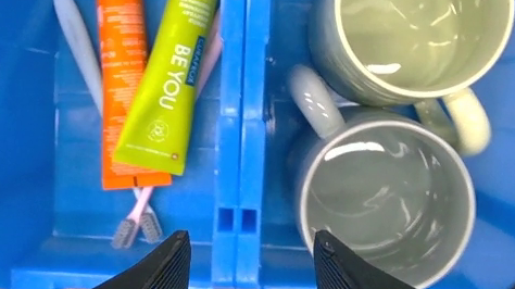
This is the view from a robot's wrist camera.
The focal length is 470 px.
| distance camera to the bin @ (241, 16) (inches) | 9 |
